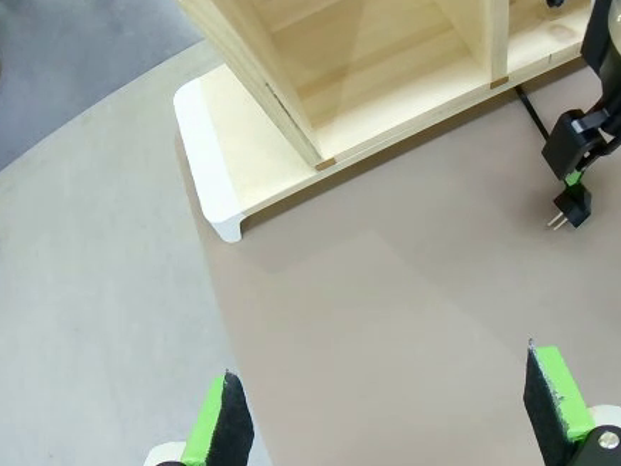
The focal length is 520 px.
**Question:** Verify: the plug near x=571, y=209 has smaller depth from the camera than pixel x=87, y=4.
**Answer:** Yes

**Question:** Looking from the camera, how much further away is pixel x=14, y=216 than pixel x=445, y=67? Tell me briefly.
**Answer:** Seen from the camera, pixel x=14, y=216 lies further off than pixel x=445, y=67 by about 137.4 centimetres.

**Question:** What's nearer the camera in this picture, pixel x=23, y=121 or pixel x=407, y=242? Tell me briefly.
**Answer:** Between pixel x=23, y=121 and pixel x=407, y=242, the one more in the foreground is pixel x=407, y=242.

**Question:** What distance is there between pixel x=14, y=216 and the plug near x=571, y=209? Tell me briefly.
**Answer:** Pixel x=14, y=216 and the plug near x=571, y=209 are 202.8 centimetres apart.

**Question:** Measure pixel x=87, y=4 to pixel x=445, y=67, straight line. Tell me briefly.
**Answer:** The vector from pixel x=87, y=4 to pixel x=445, y=67 has a length of 215.9 centimetres.

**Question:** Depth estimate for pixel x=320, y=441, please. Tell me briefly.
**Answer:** Pixel x=320, y=441 is at a depth of 49.2 centimetres.

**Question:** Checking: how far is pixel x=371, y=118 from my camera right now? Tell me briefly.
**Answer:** The depth of pixel x=371, y=118 is 49.1 centimetres.

